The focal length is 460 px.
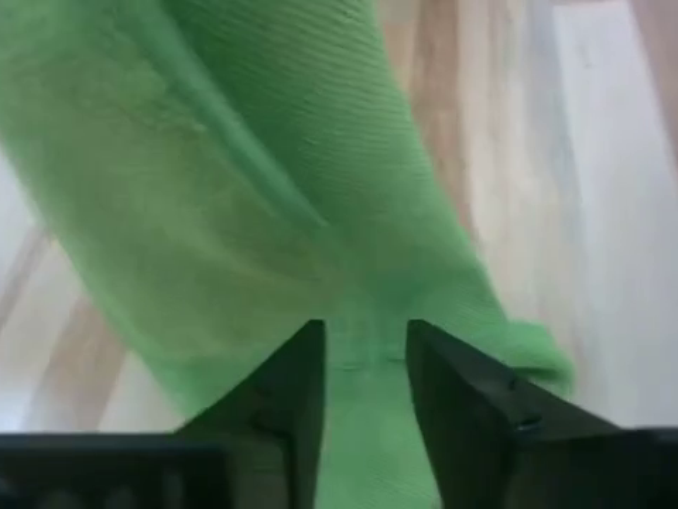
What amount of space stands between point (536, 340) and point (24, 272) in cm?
28.9

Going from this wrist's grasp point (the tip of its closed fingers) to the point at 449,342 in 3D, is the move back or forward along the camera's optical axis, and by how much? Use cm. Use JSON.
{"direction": "back", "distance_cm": 1.8}

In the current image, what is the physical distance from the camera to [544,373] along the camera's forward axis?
179 mm

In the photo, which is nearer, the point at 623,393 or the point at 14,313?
the point at 623,393

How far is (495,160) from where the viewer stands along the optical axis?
0.829 feet

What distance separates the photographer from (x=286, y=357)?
8.1 centimetres

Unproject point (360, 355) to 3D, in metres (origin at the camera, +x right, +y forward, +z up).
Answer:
(0.009, 0.188, -0.041)

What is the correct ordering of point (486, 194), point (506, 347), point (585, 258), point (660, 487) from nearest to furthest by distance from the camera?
point (660, 487)
point (506, 347)
point (585, 258)
point (486, 194)

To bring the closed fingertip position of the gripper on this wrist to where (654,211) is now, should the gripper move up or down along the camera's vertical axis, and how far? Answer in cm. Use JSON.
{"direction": "up", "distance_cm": 3.9}

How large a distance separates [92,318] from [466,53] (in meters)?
0.281

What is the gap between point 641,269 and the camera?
0.677 ft

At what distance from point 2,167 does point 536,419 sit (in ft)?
1.332

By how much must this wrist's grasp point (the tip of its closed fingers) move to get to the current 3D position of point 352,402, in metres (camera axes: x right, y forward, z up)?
(-0.001, 0.077, -0.041)

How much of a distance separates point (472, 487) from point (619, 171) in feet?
0.709

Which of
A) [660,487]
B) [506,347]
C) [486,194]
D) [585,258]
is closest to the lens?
[660,487]

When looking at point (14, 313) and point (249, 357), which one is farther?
point (14, 313)

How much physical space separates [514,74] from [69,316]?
299mm

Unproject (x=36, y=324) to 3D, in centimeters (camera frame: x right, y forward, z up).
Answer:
(-17.3, 25.4, -4.0)

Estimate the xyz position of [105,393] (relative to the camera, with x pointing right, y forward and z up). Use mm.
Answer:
(-116, 223, -69)

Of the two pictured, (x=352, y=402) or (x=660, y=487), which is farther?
(x=352, y=402)

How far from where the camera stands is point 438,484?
8.6cm

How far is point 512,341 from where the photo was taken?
173 mm

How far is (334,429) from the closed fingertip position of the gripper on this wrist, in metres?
0.089

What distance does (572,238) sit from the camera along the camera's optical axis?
8.67 inches

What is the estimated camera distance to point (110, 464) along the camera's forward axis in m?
0.034

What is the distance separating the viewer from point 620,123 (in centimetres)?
25.0

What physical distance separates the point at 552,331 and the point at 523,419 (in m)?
0.152
